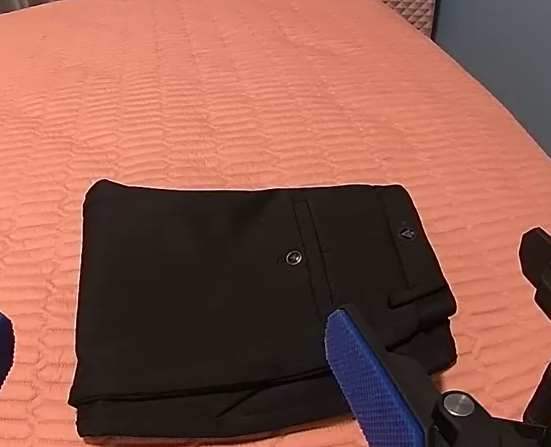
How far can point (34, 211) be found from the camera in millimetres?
467

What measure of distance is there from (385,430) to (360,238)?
0.322m

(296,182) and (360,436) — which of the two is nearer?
(360,436)

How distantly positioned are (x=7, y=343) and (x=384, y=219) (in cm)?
36.2

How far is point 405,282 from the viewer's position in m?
0.368

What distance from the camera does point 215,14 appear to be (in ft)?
2.960

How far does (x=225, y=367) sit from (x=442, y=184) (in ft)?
1.160

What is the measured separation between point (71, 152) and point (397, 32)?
2.298 ft

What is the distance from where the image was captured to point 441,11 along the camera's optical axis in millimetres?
1462

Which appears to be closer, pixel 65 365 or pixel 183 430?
pixel 183 430

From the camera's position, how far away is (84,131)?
1.903 feet

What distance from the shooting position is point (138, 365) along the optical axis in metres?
0.317

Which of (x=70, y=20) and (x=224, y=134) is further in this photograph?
(x=70, y=20)

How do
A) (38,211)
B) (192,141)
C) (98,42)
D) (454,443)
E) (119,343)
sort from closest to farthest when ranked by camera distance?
(454,443) < (119,343) < (38,211) < (192,141) < (98,42)

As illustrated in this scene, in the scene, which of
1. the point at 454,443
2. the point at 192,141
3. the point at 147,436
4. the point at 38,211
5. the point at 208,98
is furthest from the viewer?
the point at 208,98

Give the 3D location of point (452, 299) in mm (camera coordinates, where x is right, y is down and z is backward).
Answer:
(149, 63, -346)

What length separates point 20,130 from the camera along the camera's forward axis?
57.9 cm

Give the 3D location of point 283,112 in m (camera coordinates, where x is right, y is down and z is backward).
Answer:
(0.015, -0.157, -0.622)

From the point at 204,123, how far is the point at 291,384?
0.392 m

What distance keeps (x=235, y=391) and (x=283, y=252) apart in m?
0.135

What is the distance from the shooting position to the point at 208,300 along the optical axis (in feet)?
1.209

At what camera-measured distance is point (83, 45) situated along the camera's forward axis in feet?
2.614

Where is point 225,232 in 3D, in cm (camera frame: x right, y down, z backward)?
(-4.7, 0.8, -41.7)
